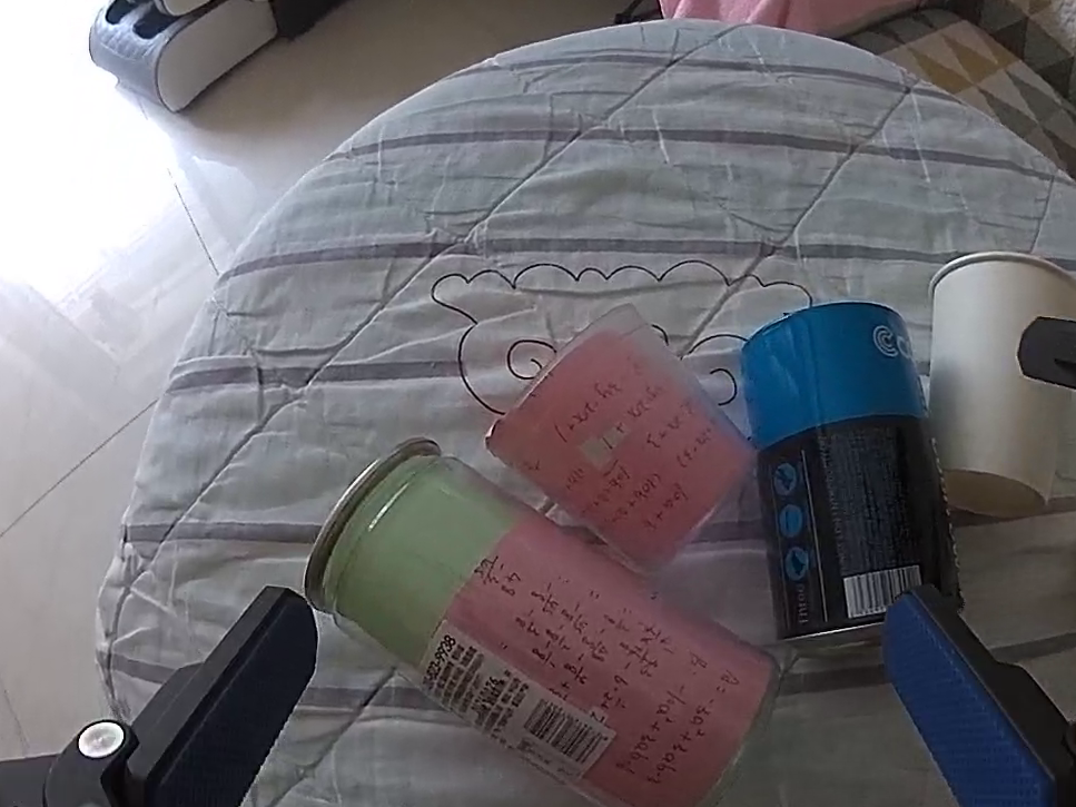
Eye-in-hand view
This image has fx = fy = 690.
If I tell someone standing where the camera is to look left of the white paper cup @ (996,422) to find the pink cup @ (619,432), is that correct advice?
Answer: yes
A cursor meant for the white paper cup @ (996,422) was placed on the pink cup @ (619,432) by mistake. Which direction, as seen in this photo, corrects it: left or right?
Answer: right
